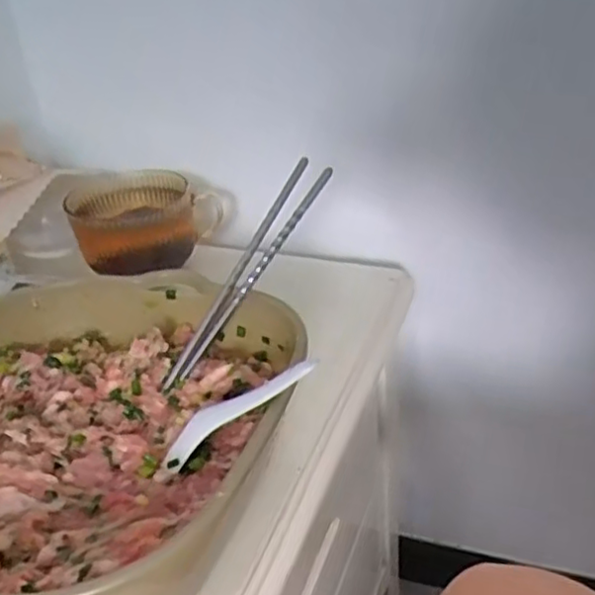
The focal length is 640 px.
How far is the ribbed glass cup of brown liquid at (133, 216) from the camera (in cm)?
56.7
